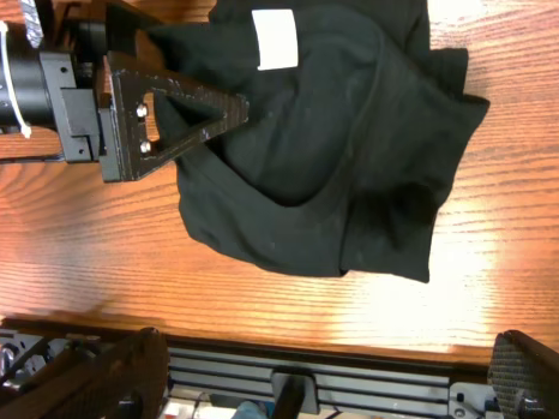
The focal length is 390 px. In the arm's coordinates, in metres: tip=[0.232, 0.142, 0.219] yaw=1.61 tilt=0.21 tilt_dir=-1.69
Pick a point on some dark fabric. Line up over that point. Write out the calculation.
Dark fabric: at (314, 189)
Spot straight below the gripper: (390, 145)
Offset right in the image: about -0.054 m
Offset up in the image: about -0.034 m
Image right, in the arm's axes = (cos(yaw), sin(yaw)) = (cos(1.61), sin(1.61)) = (-0.039, 0.999)
Image up, in the arm's axes = (-sin(yaw), cos(yaw)) = (-0.999, -0.039)
Move = offset right * image right + offset up * image up = -0.054 * (-0.039, 0.999) + (-0.034) * (-0.999, -0.039) = (0.036, -0.053) m
Target = tip + move = (0.232, 0.142) + (0.036, -0.053) = (0.268, 0.089) m
Distance to move = sqrt(0.036^2 + (-0.053)^2) = 0.064 m
Lined up already (within 0.02 m)? 0.064 >= 0.02, so no
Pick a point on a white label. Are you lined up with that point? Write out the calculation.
White label: at (275, 21)
Spot straight below the gripper: (390, 145)
Offset right in the image: about -0.082 m
Offset up in the image: about 0.084 m
Image right, in the arm's axes = (cos(yaw), sin(yaw)) = (cos(1.61), sin(1.61)) = (-0.039, 0.999)
Image up, in the arm's axes = (-sin(yaw), cos(yaw)) = (-0.999, -0.039)
Move = offset right * image right + offset up * image up = -0.082 * (-0.039, 0.999) + 0.084 * (-0.999, -0.039) = (-0.081, -0.085) m
Target = tip + move = (0.232, 0.142) + (-0.081, -0.085) = (0.151, 0.057) m
Distance to move = sqrt((-0.081)^2 + (-0.085)^2) = 0.117 m
Lined up (within 0.02 m)? 0.117 >= 0.02, so no
